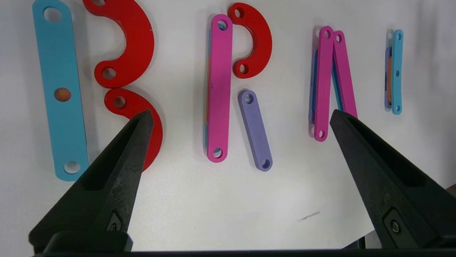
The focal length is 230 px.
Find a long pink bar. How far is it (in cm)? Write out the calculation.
Location: (325, 41)
Edges: (319, 141), (327, 26)
Size in the image = √((327 - 319)² + (141 - 26)²) = 115 px
Actual size ≈ 13.0 cm
Distance = focal length · actual size / size in the image = 230 · 13.0 / 115 = 26.0 cm
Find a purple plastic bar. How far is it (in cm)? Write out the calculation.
Location: (249, 105)
Edges: (245, 90), (266, 171)
Size in the image = √((266 - 245)² + (171 - 90)²) = 84 px
Actual size ≈ 8.7 cm
Distance = focal length · actual size / size in the image = 230 · 8.7 / 84 = 23.8 cm
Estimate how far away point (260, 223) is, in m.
0.255
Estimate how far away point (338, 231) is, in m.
0.317
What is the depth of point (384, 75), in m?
0.332
